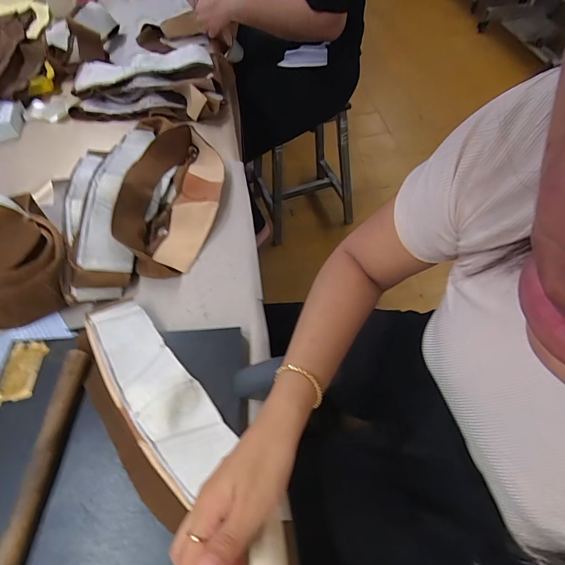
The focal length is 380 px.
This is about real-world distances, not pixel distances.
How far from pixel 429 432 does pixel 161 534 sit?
11.87 inches

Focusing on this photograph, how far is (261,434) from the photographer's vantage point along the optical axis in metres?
0.293

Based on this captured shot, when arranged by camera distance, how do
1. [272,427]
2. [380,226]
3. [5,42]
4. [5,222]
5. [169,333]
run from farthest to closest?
[5,42]
[5,222]
[169,333]
[380,226]
[272,427]

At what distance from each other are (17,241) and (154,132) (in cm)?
34.8

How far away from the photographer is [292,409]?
306 millimetres

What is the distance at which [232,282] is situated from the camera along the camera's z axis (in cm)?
56.8

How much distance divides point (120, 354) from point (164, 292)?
0.117 metres

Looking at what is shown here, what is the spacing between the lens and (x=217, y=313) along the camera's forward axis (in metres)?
0.541

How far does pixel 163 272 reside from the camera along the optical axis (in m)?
0.567

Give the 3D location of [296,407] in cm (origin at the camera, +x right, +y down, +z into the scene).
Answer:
(1.2, 10.1, 30.7)

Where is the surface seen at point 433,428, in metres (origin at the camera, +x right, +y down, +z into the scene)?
(0.172, 0.165, 0.432)

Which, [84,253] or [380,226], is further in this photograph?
[84,253]

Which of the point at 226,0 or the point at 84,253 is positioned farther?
the point at 226,0

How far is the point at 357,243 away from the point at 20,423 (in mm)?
437

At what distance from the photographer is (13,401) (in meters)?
0.455

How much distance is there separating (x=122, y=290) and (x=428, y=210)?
43.9cm

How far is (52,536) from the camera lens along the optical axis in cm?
37.3

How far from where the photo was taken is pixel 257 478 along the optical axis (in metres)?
0.272

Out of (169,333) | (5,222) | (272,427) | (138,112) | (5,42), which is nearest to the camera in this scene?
(272,427)

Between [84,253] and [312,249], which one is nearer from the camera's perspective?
[84,253]

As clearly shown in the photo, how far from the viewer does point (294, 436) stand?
0.295 metres

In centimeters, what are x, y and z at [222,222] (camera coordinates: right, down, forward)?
(-10.1, -10.2, 64.0)

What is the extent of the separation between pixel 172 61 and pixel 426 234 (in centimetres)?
73.2
